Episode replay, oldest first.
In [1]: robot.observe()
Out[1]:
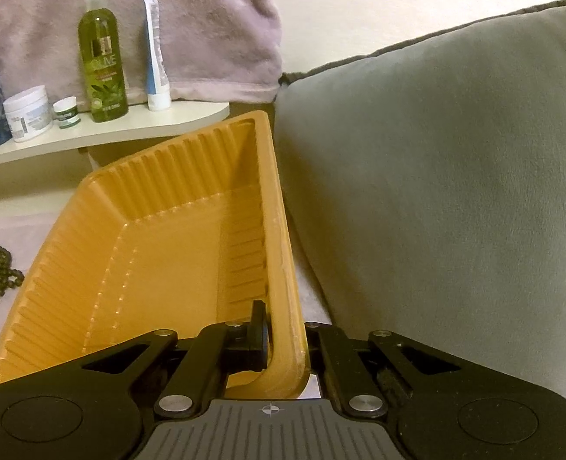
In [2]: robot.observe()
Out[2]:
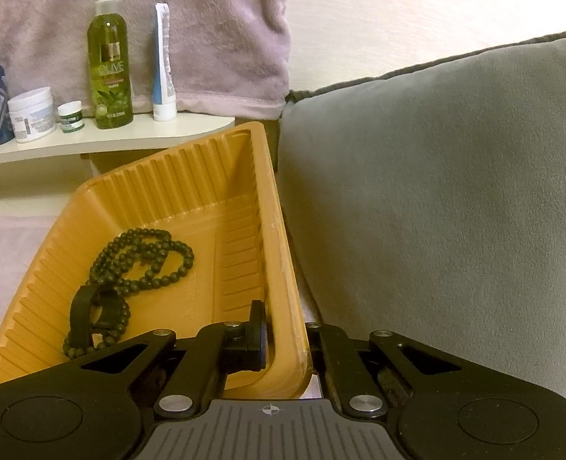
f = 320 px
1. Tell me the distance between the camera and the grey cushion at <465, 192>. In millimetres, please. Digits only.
154
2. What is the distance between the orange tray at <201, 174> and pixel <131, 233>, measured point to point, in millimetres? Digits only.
93
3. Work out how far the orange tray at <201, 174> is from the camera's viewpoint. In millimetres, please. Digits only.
305
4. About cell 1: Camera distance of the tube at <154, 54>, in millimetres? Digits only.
292
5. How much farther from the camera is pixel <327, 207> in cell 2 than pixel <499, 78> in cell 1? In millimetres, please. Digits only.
107
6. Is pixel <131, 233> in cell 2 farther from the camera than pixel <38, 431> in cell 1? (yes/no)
yes
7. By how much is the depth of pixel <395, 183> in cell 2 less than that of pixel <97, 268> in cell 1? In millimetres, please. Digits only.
52
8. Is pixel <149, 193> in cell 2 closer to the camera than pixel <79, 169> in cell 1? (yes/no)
yes
